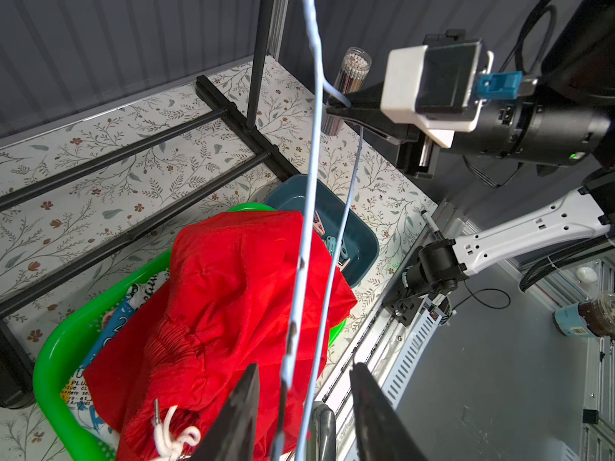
Is the fingertip distance to the green plastic basket at pixel column 46, row 350 shorter than 83 cm? Return a boolean. Answer: true
